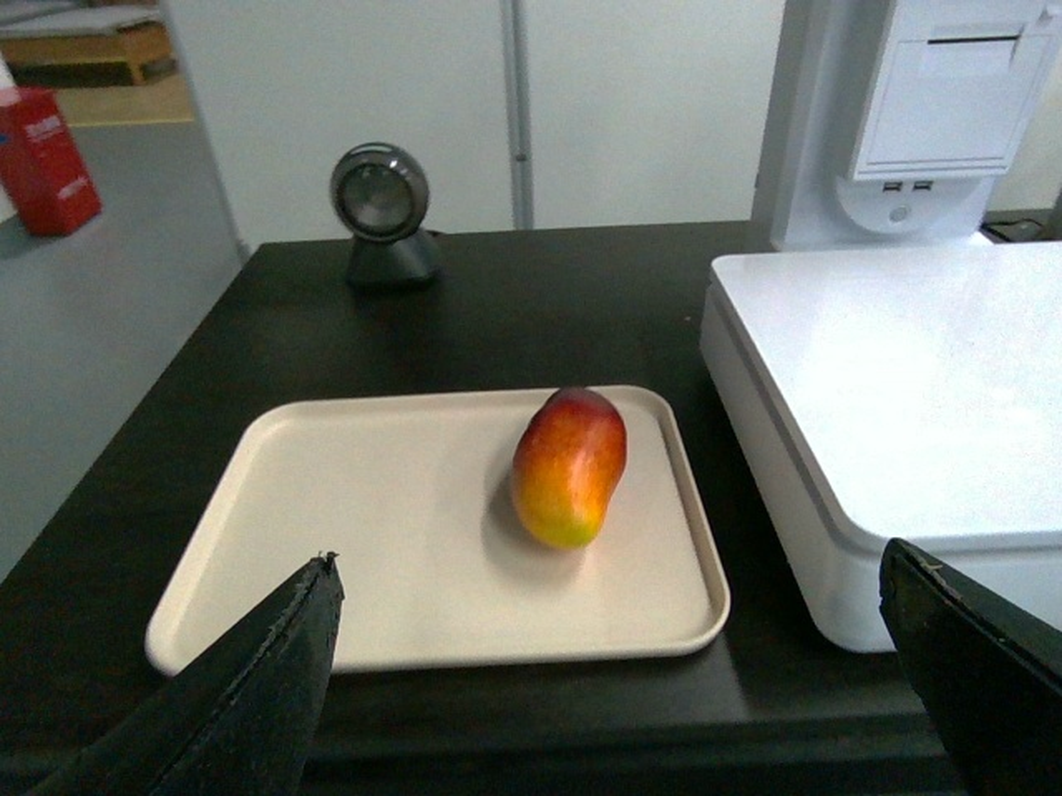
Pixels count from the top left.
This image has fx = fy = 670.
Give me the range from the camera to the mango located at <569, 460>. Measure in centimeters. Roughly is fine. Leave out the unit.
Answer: 37
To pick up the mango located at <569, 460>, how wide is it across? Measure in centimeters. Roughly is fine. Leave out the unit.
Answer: 6
